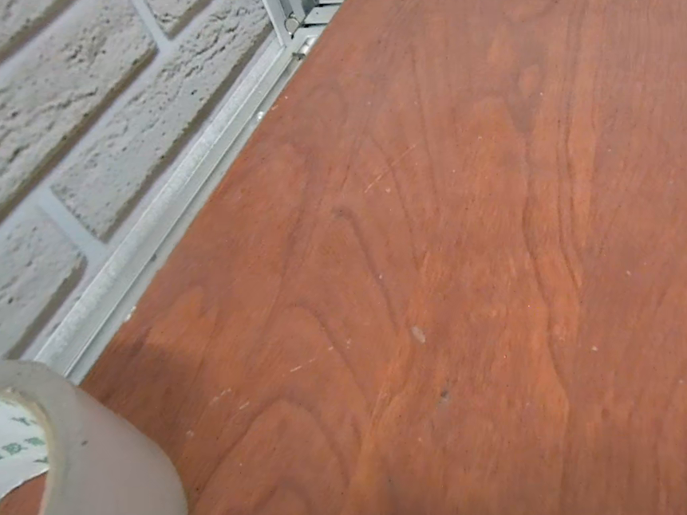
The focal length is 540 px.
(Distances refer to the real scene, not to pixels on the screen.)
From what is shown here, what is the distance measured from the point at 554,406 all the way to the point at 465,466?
3.4cm

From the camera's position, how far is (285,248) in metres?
0.25

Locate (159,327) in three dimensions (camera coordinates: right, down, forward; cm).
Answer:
(-7.0, 2.7, 24.5)

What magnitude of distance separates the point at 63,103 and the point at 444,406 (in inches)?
10.12

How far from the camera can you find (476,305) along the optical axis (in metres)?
0.20

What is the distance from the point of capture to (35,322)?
1.032 feet

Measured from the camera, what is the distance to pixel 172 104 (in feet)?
1.28

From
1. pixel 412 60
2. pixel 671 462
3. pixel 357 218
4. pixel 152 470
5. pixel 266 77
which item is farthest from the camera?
pixel 266 77

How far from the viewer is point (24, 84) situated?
0.31 m

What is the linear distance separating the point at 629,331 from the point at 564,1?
230mm

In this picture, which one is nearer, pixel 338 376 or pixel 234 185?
pixel 338 376

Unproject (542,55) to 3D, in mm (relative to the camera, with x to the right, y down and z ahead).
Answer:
(112, -107, 289)

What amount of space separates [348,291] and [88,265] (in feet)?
0.58

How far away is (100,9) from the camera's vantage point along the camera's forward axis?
0.34m

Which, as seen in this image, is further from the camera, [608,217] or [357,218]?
[357,218]

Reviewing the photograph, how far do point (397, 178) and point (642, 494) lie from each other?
0.557 ft

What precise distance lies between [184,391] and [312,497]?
2.73 inches

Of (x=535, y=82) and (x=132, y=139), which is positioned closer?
(x=535, y=82)

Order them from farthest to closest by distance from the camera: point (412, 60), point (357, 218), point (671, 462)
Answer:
point (412, 60) → point (357, 218) → point (671, 462)

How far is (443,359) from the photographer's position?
188 mm

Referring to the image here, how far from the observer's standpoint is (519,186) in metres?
0.23

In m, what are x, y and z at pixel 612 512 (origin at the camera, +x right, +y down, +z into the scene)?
(0.076, 0.068, 0.135)

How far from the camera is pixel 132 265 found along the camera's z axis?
30.6 centimetres
